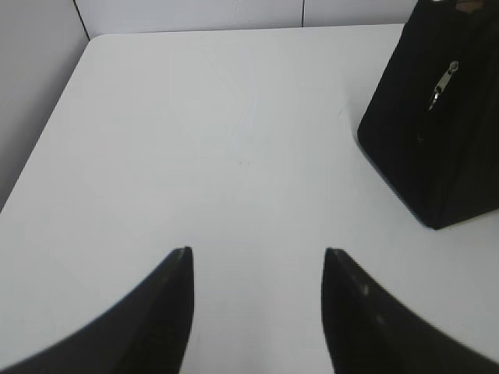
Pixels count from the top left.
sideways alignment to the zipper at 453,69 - Right by 15.9 cm
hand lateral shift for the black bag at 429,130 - Right by 16.0 cm
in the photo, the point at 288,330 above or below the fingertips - Below
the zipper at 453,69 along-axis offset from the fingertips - 22.3 cm
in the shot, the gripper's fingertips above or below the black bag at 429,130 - Below
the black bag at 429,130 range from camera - 35.5 cm
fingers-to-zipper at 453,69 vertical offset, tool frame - Up by 4.4 cm
